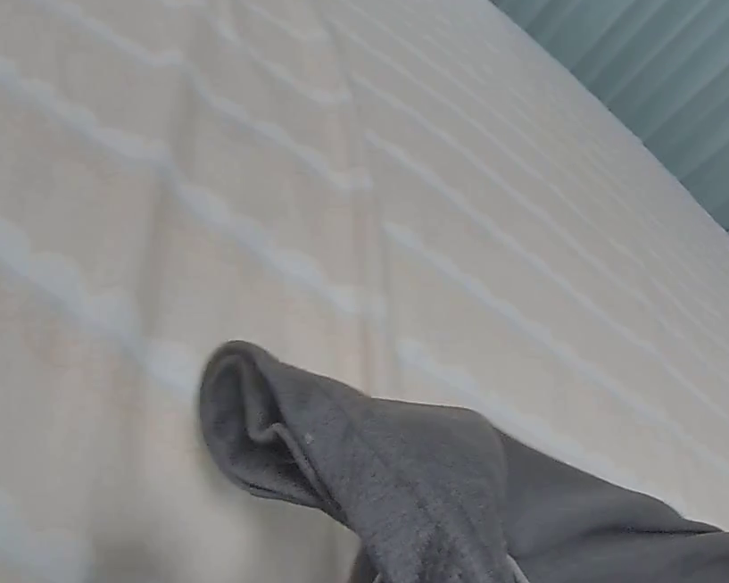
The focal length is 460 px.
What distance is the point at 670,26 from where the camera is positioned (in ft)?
3.81

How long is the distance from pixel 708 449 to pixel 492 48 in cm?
69.3

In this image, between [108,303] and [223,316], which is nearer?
[108,303]

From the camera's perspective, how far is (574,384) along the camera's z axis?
285mm

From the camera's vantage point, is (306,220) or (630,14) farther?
(630,14)

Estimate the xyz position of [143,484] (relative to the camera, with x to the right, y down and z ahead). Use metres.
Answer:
(-0.072, 0.060, 0.137)

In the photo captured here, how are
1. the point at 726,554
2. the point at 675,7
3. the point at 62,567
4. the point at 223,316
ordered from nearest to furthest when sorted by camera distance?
1. the point at 62,567
2. the point at 223,316
3. the point at 726,554
4. the point at 675,7

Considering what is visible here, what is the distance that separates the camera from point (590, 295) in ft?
1.21

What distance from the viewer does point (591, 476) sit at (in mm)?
224

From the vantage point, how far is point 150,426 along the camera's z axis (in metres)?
0.15

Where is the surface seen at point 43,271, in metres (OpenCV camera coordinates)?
(-0.118, -0.008, 0.157)

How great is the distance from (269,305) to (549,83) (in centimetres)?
85.5

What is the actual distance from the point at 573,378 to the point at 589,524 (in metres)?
0.11

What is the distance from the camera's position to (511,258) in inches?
13.12

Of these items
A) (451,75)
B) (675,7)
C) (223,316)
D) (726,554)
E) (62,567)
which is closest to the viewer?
(62,567)

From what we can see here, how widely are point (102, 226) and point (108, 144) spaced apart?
0.161ft

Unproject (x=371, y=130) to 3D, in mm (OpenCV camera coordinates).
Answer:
(3, -117, 331)

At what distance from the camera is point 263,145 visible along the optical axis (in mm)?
257

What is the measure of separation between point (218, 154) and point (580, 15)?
4.957 ft

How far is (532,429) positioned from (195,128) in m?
0.24

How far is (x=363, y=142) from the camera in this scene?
0.991 ft

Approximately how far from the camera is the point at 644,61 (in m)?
1.26

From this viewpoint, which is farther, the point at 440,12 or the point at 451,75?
the point at 440,12
